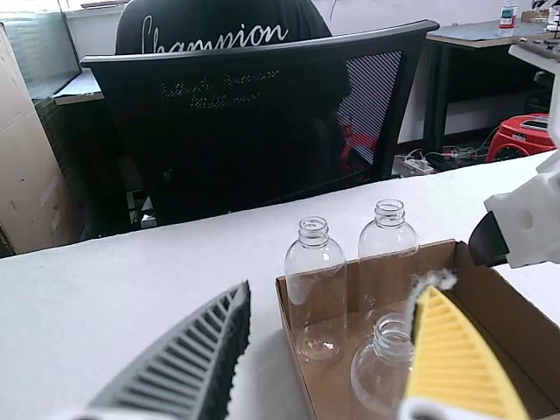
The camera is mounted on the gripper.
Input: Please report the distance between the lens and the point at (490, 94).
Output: That's 81.7 in.
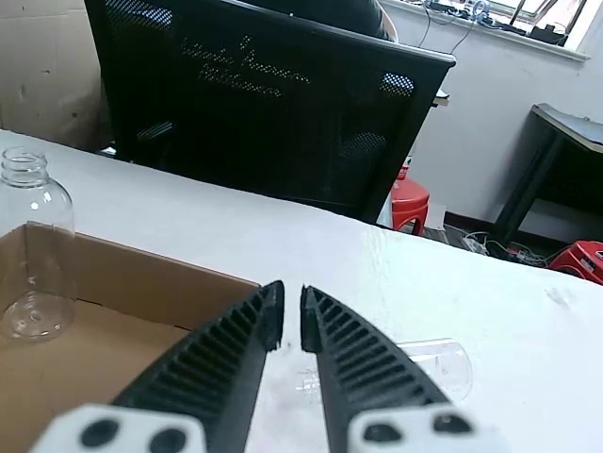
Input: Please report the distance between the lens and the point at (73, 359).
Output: That's 10.2 in.
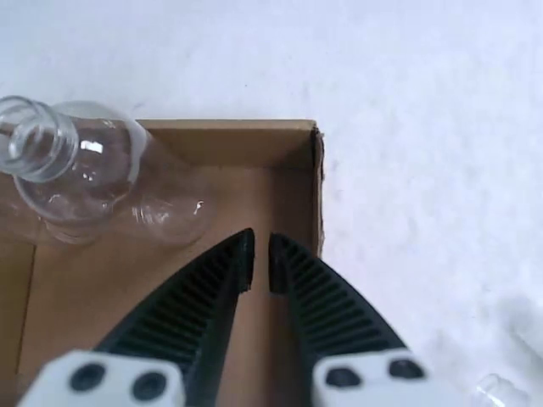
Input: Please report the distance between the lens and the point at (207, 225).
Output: That's 8.7 in.
